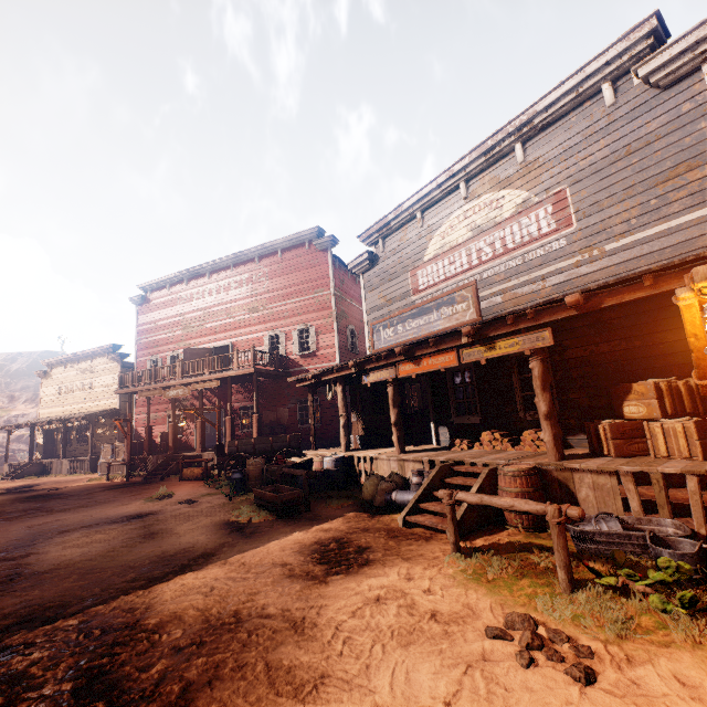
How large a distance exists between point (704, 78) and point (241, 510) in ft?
41.6

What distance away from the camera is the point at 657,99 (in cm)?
670

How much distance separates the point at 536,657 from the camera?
115 inches

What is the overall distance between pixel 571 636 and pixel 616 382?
543 centimetres

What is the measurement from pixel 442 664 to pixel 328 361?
53.5ft

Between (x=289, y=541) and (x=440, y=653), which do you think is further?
(x=289, y=541)

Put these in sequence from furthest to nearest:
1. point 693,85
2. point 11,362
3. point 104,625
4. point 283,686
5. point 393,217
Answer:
1. point 11,362
2. point 393,217
3. point 693,85
4. point 104,625
5. point 283,686

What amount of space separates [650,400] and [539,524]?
2675 millimetres

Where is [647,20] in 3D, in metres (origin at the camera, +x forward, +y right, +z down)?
(6.60, 5.50, -6.22)

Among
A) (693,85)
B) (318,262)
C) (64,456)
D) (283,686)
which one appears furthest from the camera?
(64,456)

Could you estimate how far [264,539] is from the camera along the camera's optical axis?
6.61 meters

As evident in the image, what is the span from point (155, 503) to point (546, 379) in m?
11.5

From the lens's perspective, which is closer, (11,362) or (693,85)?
(693,85)

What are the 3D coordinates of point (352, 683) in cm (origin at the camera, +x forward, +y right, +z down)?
(285, 0, 266)

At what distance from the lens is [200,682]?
3.01 m

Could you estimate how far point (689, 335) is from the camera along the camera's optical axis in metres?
3.58

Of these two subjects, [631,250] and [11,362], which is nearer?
[631,250]

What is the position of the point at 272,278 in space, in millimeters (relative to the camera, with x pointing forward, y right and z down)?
(21281, -4888, -4489)

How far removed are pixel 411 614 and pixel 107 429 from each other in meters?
28.4

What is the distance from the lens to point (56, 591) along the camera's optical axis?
16.7 feet

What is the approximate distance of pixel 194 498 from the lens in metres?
11.2

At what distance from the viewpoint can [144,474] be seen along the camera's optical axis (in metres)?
18.9

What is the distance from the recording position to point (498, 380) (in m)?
9.09
